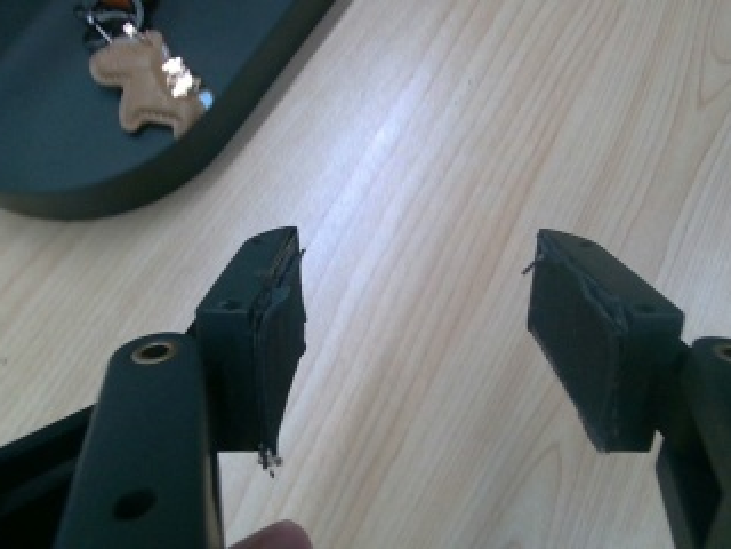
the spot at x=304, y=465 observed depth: 192 mm
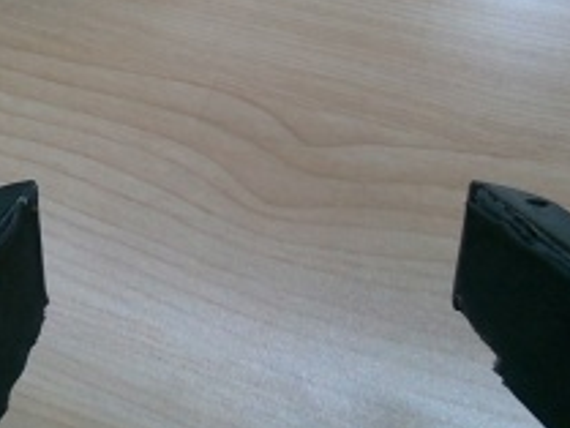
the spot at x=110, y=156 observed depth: 188 mm
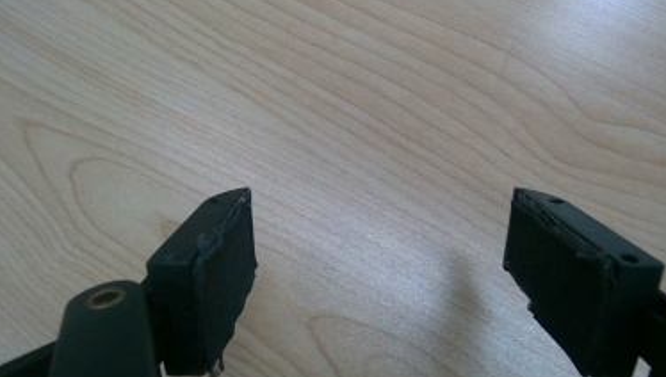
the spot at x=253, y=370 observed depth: 110 mm
